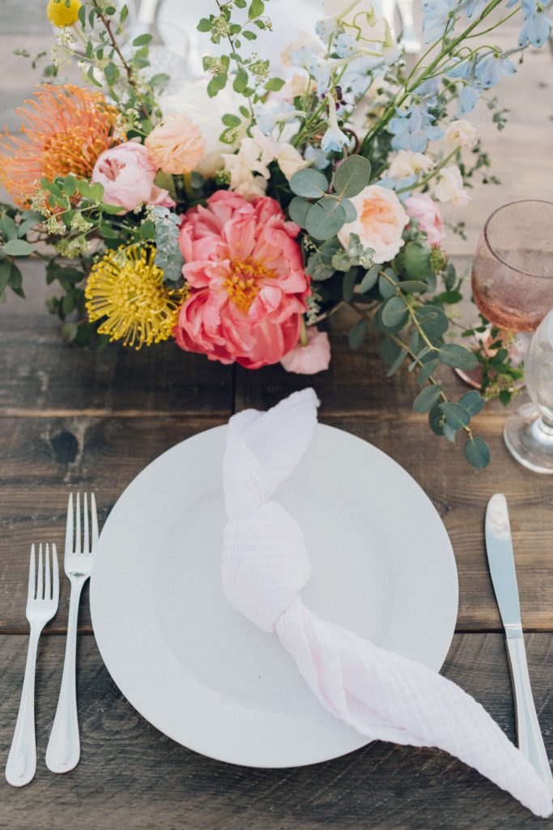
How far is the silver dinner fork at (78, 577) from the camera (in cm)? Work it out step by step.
Endpoints: (83, 492), (62, 773)
True size: about 26.6 cm
Size in pixels = sqrt((83 - 62)^2 + (773 - 492)^2) = 282 px
Focal length: about 680 px
Distance = focal length * true size / size in pixels = 680 * 26.6 / 282 = 64.1 cm
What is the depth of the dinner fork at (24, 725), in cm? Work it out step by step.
Endpoints: (47, 542), (18, 788)
True size: about 23.3 cm
Size in pixels = sqrt((47 - 18)^2 + (788 - 542)^2) = 248 px
Distance = focal length * true size / size in pixels = 680 * 23.3 / 248 = 63.9 cm
